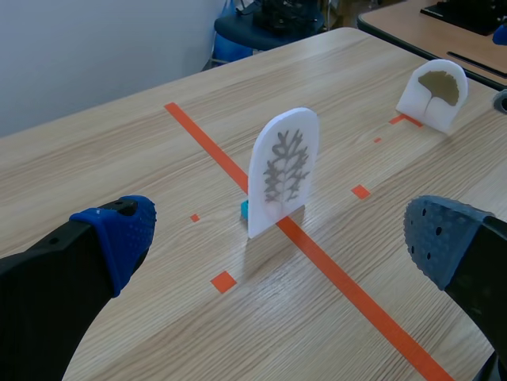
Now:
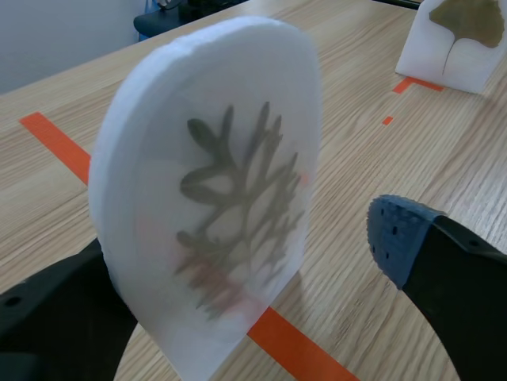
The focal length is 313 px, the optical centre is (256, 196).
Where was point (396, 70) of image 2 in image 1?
[396, 108]
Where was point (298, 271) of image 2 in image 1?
[304, 205]
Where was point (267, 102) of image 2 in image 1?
[298, 129]
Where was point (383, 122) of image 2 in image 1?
[374, 141]
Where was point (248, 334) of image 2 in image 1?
[276, 223]
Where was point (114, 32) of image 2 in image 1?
[195, 29]
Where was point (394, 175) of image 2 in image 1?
[369, 171]
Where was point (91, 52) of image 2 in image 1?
[174, 44]
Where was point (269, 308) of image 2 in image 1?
[287, 216]
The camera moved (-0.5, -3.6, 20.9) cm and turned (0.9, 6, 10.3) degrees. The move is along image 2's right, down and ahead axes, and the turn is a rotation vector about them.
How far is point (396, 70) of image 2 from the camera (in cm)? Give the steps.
Match in image 1: (396, 108)
Lens distortion: small
With the camera's turn undone = (396, 108) rotated by (-0.9, -6, -10.3) degrees = (341, 97)
Parallax in x = 341 - 396 = -55 px
Pixels from centre = 341 - 256 = 85 px
Depth = (focal length * move right - pixels from centre * move ahead) / parallax = (313 * (-0.5) - 85 * 20.9) / (-55) = (-156.5 - 1776.5) / (-55) = -1933 / (-55) = 35.1 cm
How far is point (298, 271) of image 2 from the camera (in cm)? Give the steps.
Match in image 1: (304, 205)
Lens distortion: small
With the camera's turn undone = (304, 205) rotated by (-0.9, -6, -10.3) degrees = (272, 204)
Parallax in y = 204 - 271 = -67 px
Pixels from centre = 204 - 196 = 8 px
Depth = (focal length * move down - pixels from centre * move ahead) / parallax = (313 * (-3.6) - 8 * 20.9) / (-67) = (-1126.8 - 167.2) / (-67) = -1294 / (-67) = 19.3 cm
